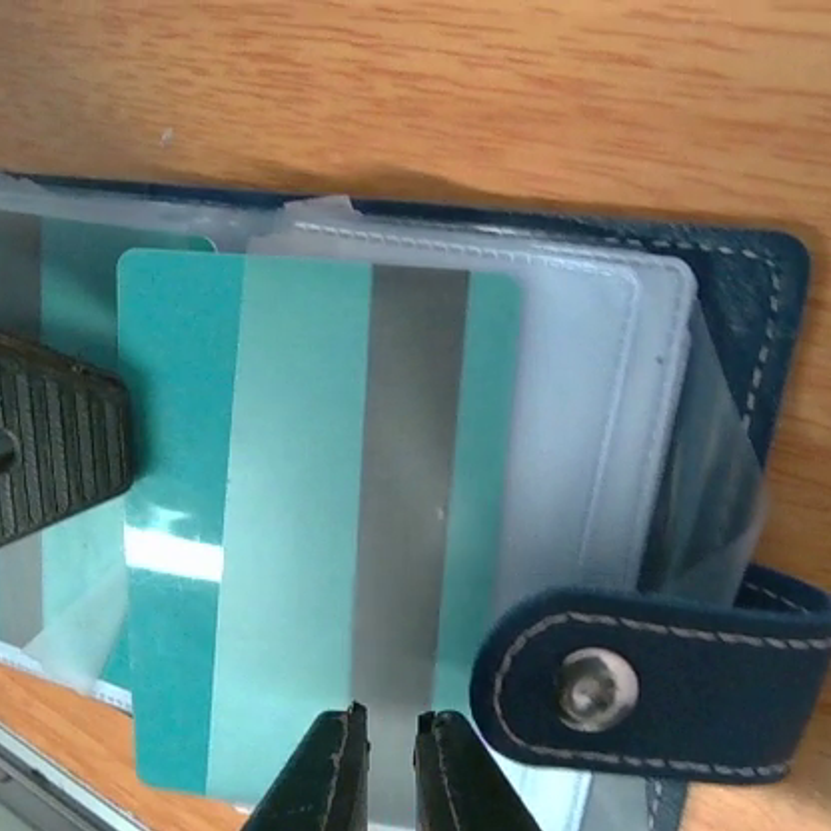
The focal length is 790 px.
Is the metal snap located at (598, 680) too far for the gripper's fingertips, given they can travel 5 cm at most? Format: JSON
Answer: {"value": false}
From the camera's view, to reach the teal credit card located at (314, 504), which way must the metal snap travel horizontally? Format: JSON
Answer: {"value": "left"}
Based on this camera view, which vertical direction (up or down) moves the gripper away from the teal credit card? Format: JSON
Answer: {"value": "down"}
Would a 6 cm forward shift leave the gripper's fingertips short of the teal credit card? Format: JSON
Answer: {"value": false}
